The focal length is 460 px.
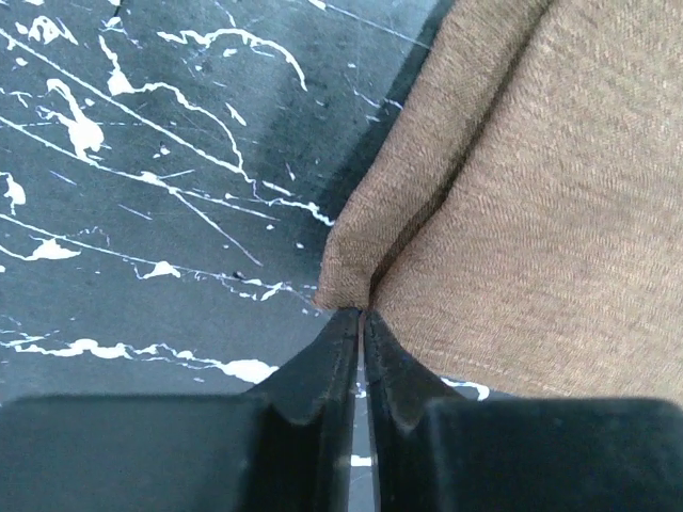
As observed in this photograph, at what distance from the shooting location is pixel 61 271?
15.3 cm

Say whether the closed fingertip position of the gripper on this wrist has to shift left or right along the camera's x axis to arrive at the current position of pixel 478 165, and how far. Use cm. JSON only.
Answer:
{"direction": "right", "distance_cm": 3.3}

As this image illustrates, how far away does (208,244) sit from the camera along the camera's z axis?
15.1 cm

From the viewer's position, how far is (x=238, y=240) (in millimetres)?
150

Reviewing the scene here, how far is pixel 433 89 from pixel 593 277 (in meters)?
0.088

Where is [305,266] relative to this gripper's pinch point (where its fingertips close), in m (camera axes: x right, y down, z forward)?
(-0.017, -0.016, 0.006)

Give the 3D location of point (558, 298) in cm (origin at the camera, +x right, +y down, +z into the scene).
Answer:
(7.6, 1.5, 15.6)

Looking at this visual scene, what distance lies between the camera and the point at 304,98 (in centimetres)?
13.1

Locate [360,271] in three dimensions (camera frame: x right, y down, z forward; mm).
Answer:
(6, 5, 142)

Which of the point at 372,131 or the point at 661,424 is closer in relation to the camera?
the point at 661,424

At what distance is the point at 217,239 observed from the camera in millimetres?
150

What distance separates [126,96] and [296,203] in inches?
2.16

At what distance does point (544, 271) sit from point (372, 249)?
2.35 inches

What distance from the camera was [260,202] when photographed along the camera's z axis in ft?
0.475

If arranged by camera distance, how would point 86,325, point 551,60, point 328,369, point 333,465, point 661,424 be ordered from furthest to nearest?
1. point 86,325
2. point 551,60
3. point 328,369
4. point 333,465
5. point 661,424

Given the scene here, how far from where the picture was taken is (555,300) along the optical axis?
0.157 metres

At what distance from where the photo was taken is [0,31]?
12.2cm

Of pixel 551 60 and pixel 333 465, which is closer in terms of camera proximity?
pixel 333 465

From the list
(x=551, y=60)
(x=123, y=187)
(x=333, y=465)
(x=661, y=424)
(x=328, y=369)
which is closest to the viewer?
(x=661, y=424)

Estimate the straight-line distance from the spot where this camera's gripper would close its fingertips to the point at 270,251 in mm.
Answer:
35

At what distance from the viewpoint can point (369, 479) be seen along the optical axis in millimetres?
206

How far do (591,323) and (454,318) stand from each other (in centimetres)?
5.4

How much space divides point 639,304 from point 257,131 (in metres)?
0.145

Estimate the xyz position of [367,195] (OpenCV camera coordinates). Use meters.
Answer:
(0.007, -0.017, 0.130)

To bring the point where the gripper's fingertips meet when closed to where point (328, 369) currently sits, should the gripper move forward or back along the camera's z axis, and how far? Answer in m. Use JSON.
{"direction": "back", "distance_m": 0.057}

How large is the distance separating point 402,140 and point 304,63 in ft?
0.112
